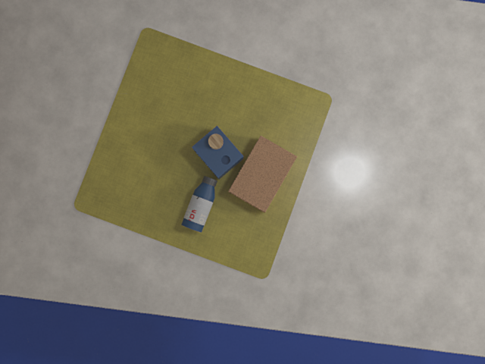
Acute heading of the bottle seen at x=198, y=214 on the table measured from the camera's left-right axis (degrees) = 69°
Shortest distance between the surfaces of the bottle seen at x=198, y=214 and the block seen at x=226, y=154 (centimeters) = 0.5 cm
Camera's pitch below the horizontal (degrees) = 86°
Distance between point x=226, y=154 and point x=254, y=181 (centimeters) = 7.8 cm
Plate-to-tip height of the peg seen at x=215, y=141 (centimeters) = 1.5 cm
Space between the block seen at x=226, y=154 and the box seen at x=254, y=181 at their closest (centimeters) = 0.8 cm
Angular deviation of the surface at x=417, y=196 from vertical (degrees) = 90°
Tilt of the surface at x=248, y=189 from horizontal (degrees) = 0°
